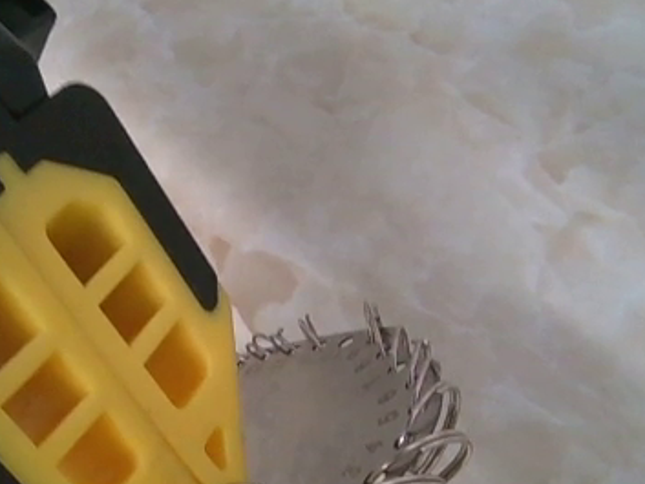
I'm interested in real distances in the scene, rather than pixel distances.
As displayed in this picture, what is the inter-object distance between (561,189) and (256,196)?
0.340ft

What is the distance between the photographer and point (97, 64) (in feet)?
1.051

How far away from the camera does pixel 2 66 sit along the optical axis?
0.295 ft

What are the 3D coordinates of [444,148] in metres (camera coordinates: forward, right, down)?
(0.261, 0.042, -0.032)

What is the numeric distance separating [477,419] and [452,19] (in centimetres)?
15.8

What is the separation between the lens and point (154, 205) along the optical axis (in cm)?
10.5

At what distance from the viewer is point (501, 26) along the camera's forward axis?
28.4 cm

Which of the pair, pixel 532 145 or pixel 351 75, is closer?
pixel 532 145

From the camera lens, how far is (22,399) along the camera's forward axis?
0.279 ft

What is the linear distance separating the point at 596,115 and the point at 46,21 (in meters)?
0.190

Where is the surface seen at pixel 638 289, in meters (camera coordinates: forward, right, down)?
(0.223, 0.092, 0.015)

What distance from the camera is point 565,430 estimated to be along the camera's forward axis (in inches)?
8.12

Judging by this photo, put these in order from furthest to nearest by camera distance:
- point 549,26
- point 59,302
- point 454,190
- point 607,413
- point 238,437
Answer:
point 549,26 > point 454,190 > point 607,413 > point 238,437 > point 59,302

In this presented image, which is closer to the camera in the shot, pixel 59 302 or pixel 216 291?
pixel 59 302

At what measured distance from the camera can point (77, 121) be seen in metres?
0.097

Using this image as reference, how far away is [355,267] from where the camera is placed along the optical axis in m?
0.245

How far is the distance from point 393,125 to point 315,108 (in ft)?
0.105

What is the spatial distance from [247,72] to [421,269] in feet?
0.384

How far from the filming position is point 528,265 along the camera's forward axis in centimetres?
23.3

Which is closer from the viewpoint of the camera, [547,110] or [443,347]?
[443,347]

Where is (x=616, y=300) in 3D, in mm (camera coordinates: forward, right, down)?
(223, 86, 18)

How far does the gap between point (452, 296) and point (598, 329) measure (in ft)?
0.141

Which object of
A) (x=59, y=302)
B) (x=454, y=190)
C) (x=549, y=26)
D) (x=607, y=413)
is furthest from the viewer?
(x=549, y=26)
